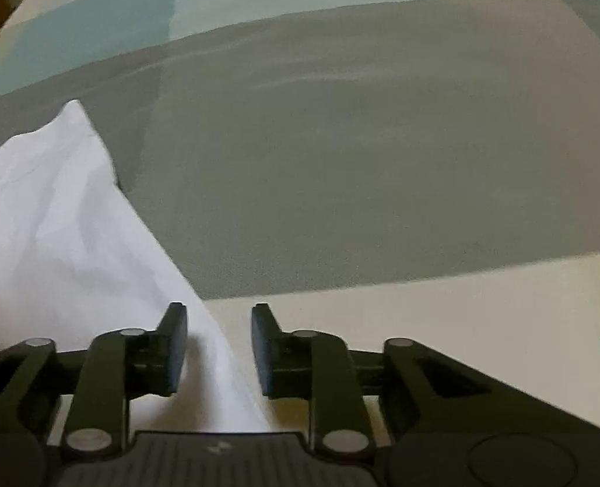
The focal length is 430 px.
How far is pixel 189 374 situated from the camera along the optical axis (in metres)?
0.199

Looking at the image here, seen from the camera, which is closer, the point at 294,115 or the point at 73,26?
the point at 294,115

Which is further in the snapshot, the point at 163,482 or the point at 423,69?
the point at 423,69

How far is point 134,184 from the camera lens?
0.260 meters

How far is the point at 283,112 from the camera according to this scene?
0.274 m

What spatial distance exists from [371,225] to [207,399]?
0.393 feet

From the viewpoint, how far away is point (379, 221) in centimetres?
22.7

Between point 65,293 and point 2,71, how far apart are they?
32.5 centimetres

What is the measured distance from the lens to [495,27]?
0.294m

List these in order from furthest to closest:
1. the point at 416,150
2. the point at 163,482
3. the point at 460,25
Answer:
the point at 460,25 > the point at 416,150 > the point at 163,482

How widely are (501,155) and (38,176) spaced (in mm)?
310

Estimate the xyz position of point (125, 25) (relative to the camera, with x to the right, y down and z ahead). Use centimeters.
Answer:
(-16.5, -21.6, 36.4)

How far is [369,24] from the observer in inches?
12.18

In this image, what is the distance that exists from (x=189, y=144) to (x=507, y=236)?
0.201 meters

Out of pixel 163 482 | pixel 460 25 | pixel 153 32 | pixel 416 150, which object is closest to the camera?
pixel 163 482

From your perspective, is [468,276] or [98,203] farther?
[98,203]

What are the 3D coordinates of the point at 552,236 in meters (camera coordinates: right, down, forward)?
(0.140, -0.001, 0.210)

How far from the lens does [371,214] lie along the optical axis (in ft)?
0.754

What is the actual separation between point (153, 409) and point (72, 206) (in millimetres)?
143

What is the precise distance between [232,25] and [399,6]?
0.472 feet

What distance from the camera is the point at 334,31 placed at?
12.19 inches

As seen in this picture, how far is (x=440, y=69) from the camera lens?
0.276 meters

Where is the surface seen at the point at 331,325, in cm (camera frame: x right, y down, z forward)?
(1.6, 3.9, 20.4)
